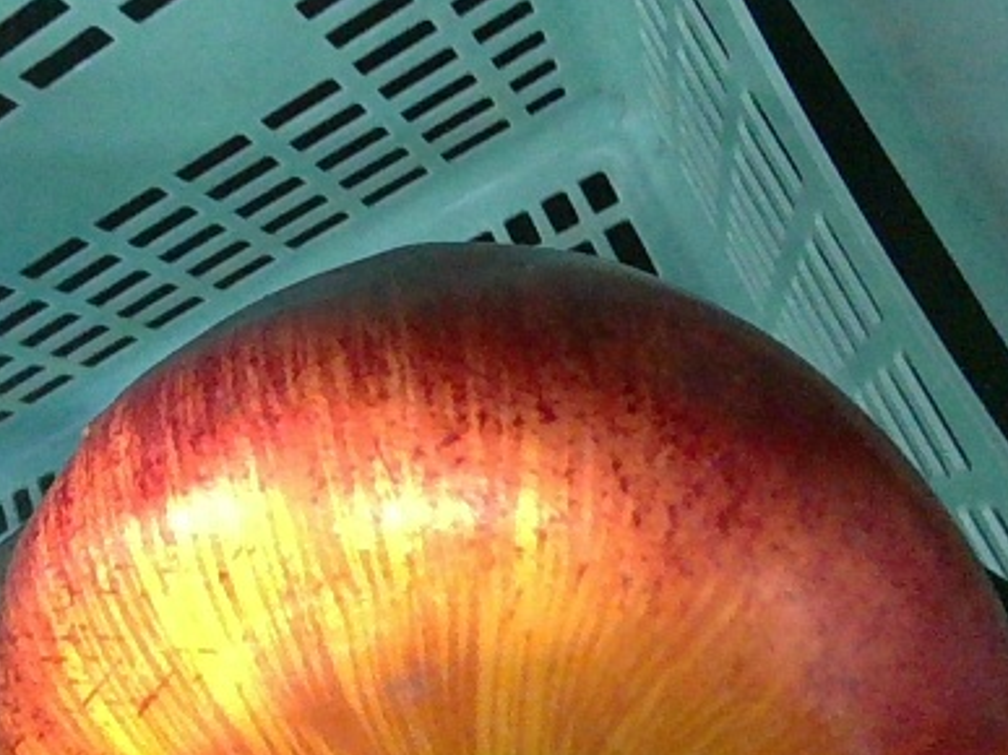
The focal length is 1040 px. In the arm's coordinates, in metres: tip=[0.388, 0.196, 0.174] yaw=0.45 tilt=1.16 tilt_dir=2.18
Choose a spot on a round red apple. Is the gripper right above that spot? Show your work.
Round red apple: at (509, 652)
Spot straight below the gripper: (472, 555)
Offset right in the image ≈ 0.011 m
Offset up in the image ≈ -0.020 m
Image right, in the arm's axes = (cos(yaw), sin(yaw)) = (cos(0.45), sin(0.45)) = (0.900, 0.435)
Image up, in the arm's axes = (-sin(yaw), cos(yaw)) = (-0.435, 0.900)
Move = offset right × image right + offset up × image up = 0.011 × (0.900, 0.435) + (-0.020) × (-0.435, 0.900) = (0.019, -0.013) m
Goal = tip + move = (0.388, 0.196) + (0.019, -0.013) = (0.407, 0.183) m
Distance to move = √(0.019² + (-0.013)²) = 0.023 m
Lined up (within 0.02 m)? 0.023 ≥ 0.02, so no
